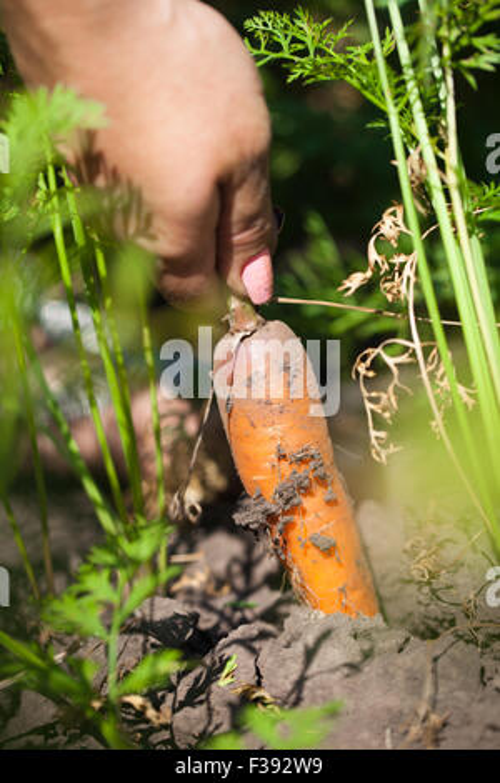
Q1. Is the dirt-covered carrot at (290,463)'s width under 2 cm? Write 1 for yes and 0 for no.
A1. 0

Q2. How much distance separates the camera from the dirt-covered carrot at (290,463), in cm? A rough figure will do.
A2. About 32 cm.

